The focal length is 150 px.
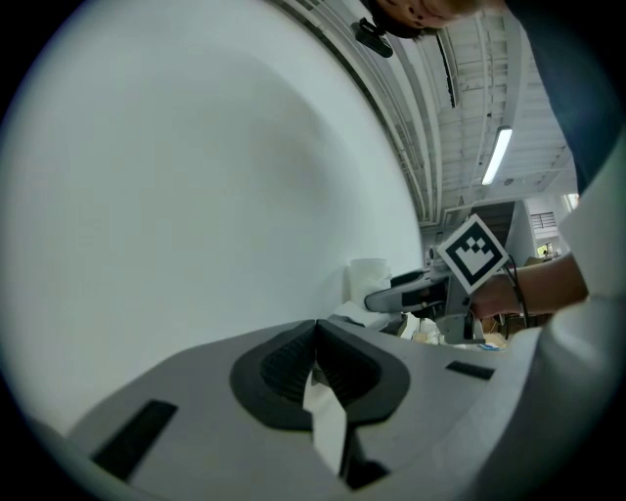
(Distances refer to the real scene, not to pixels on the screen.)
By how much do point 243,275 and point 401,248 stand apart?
785mm

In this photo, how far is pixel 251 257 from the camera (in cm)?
13.5

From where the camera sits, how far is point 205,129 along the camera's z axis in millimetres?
101

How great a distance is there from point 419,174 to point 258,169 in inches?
97.23

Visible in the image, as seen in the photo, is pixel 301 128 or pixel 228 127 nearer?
pixel 228 127

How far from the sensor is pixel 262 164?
151mm

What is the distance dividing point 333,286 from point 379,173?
0.551 meters

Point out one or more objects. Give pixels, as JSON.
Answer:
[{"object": "ceiling strip light", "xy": [496, 156]}]

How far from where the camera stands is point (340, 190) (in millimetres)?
278

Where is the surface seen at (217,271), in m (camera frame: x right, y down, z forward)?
(-0.080, 0.018, 0.110)

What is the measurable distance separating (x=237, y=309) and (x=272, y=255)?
0.063 m

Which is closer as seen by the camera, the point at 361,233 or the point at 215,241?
the point at 215,241

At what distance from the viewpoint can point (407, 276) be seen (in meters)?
0.240

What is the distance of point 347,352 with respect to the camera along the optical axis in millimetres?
71

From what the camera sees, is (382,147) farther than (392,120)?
No

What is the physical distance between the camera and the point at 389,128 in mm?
1203

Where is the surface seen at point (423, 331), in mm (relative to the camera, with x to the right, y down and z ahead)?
(1005, 751, 1071)

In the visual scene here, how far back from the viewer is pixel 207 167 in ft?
0.349
